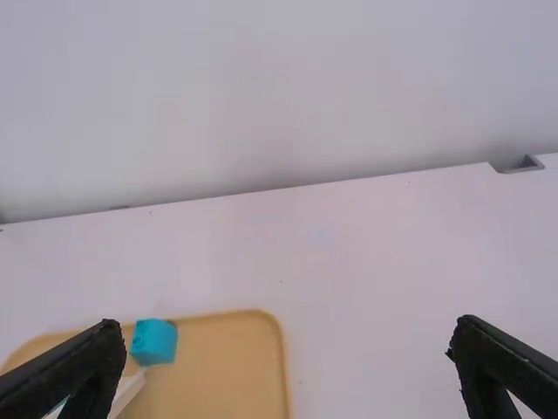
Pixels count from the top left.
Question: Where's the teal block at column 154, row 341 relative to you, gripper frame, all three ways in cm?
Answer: 12.0 cm left, then 16.7 cm down, then 15.4 cm forward

